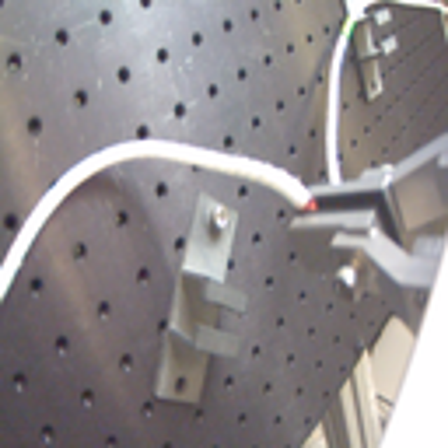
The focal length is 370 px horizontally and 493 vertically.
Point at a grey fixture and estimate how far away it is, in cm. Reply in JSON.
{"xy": [201, 288], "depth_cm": 17.9}
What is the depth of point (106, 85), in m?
0.17
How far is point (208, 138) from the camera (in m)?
0.21
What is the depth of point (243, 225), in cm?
22.7
